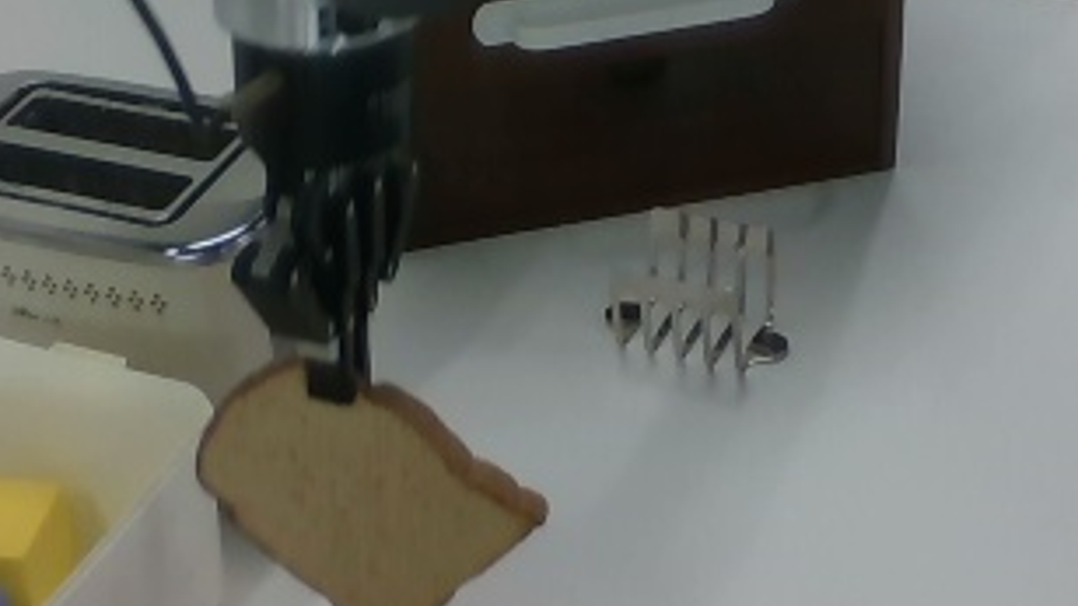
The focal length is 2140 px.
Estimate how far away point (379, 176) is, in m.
0.911
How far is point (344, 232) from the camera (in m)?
0.896
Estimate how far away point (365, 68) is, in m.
0.855
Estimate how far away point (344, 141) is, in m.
0.865
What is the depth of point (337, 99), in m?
0.856
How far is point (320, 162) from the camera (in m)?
0.868
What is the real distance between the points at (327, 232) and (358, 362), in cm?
8.3
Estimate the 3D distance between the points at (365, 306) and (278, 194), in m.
0.083
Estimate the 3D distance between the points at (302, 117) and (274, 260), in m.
0.060
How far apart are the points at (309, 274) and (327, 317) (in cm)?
2.1
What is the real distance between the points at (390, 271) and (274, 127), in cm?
11.6
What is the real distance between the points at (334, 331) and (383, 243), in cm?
4.4
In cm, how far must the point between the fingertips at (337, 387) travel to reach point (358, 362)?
1.6
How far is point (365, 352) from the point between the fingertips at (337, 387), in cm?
2.2
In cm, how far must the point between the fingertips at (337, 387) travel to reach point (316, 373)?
2.4
